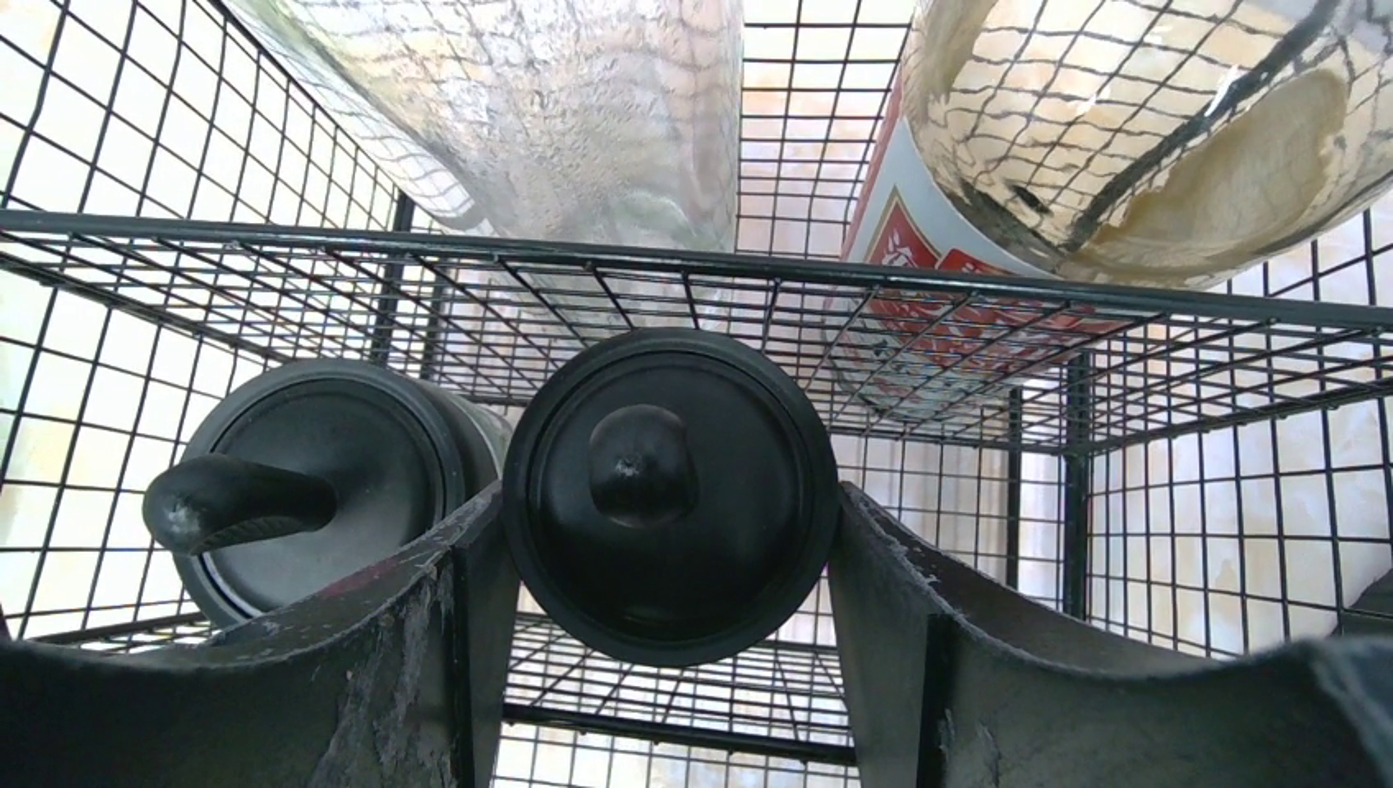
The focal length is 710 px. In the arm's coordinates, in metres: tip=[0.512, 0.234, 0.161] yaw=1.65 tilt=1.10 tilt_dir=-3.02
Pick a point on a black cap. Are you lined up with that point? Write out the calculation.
Black cap: at (671, 430)
Where the gripper would land if it went straight down: (678, 496)
Gap right in the picture ≈ 0.003 m
Gap up in the picture ≈ 0.005 m
Picture right, in the arm's axes = (cos(yaw), sin(yaw)) = (cos(1.65), sin(1.65)) = (-0.079, 0.997)
Picture up, in the arm's axes = (-sin(yaw), cos(yaw)) = (-0.997, -0.079)
Move = gap right × picture right + gap up × picture up = 0.003 × (-0.079, 0.997) + 0.005 × (-0.997, -0.079) = (-0.005, 0.003) m
Goal = tip + move = (0.512, 0.234) + (-0.005, 0.003) = (0.507, 0.237) m
Length of the move = √((-0.005)² + 0.003²) = 0.006 m
Lined up (within 0.02 m)? 0.006 < 0.02, so yes
